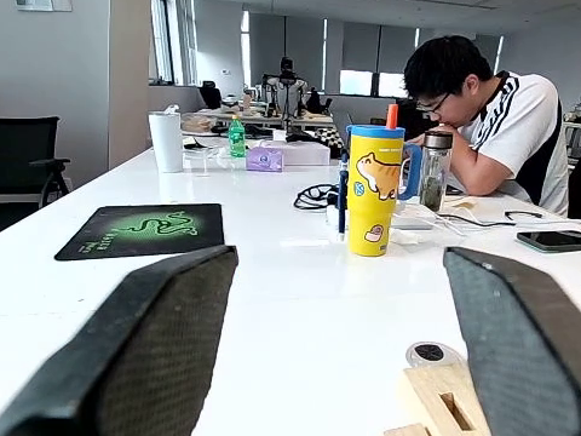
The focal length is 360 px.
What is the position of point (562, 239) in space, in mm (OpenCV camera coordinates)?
(510, 39, 634)

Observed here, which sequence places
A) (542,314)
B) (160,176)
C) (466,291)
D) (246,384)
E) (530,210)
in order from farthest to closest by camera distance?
1. (160,176)
2. (530,210)
3. (246,384)
4. (466,291)
5. (542,314)

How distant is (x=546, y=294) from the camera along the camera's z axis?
61 millimetres

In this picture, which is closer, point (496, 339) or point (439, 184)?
point (496, 339)

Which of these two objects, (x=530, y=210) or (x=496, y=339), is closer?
(x=496, y=339)

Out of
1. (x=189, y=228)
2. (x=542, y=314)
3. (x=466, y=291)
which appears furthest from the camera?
(x=189, y=228)

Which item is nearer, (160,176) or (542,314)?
(542,314)

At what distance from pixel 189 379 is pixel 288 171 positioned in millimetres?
1143

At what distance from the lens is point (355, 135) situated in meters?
0.546

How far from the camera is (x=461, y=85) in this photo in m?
1.006

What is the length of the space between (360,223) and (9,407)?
54.7 centimetres

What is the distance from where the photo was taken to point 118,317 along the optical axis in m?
0.064

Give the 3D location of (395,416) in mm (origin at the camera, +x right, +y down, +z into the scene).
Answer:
(86, 164, 289)

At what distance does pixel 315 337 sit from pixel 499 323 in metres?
0.343

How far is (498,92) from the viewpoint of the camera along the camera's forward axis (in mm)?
1007

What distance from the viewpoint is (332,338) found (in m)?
0.387

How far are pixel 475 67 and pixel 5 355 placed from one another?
1152 mm

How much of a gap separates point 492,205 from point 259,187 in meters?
0.607

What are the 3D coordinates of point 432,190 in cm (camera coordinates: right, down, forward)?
(32.1, -6.2, 79.5)

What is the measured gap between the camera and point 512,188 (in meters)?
1.006

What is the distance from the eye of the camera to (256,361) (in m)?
0.358

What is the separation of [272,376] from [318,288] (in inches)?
6.57

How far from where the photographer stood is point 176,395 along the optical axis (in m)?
0.071
